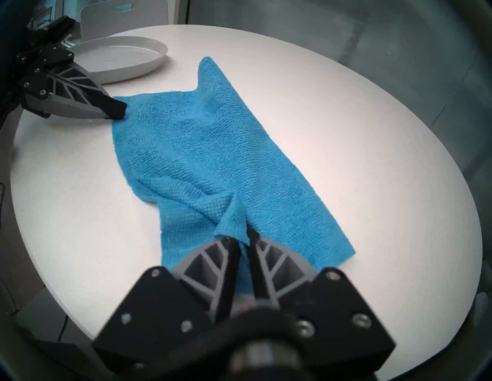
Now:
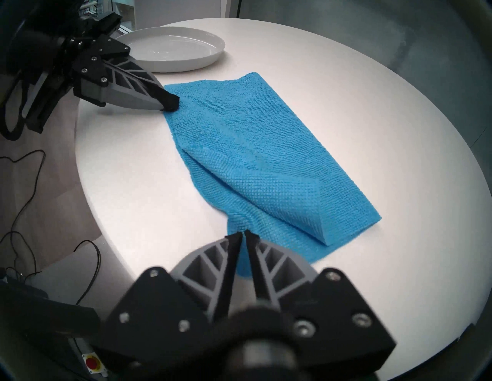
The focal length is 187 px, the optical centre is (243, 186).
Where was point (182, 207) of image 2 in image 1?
[125, 235]
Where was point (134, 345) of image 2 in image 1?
on the gripper
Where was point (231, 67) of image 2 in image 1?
[175, 71]
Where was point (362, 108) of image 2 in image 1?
[315, 102]
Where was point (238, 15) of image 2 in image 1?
[186, 22]
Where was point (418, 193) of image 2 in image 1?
[383, 179]
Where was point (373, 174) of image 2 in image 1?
[334, 167]
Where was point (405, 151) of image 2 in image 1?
[363, 139]
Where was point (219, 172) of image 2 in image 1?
[166, 186]
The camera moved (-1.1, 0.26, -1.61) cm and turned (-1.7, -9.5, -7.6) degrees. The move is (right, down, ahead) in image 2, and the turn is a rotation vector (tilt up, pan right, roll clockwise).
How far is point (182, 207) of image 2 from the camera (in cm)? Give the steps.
In image 1: (125, 235)
Lens distortion: too large to triangulate
Depth ≈ 13.3 cm
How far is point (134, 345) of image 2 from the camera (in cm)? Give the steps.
In image 1: it moves with the camera, so can't triangulate
Depth ≈ 4.1 cm
